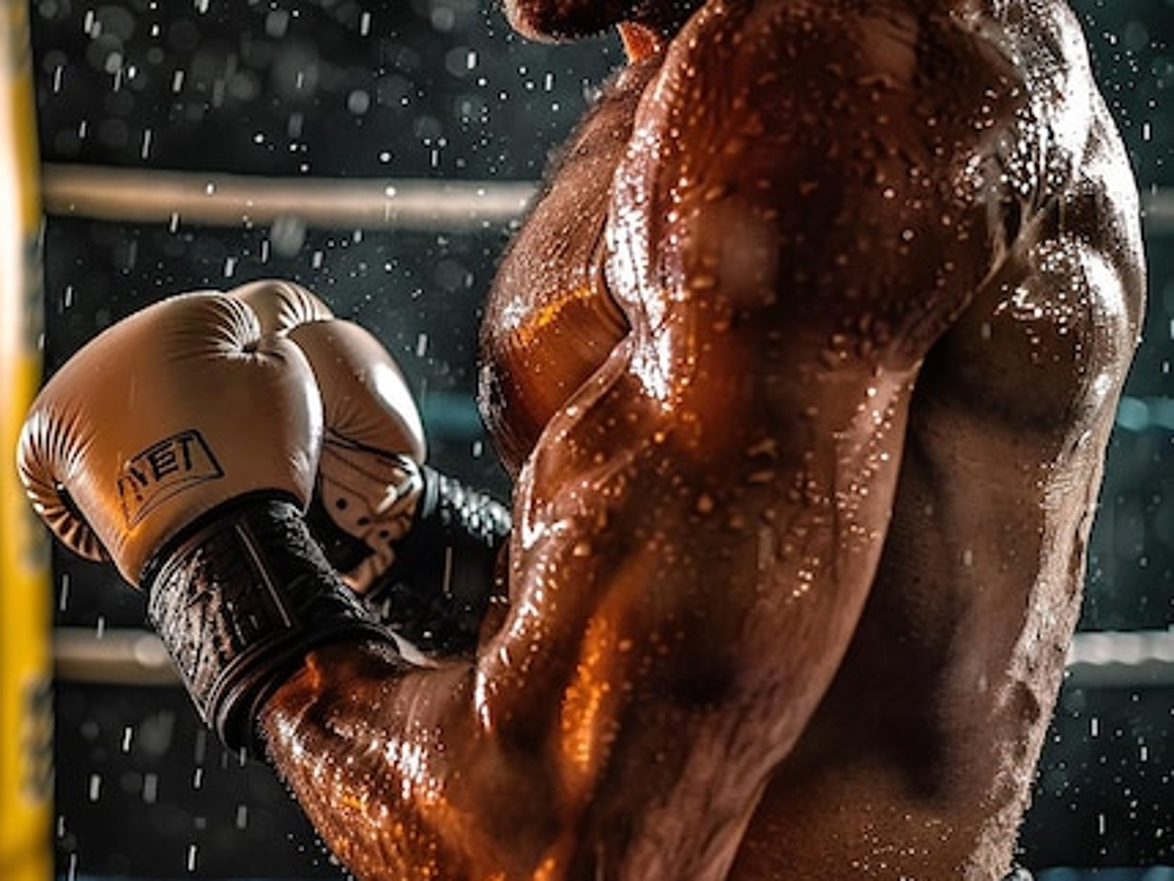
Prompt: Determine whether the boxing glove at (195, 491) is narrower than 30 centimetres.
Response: yes

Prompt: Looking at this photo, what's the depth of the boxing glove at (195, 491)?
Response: 126 centimetres

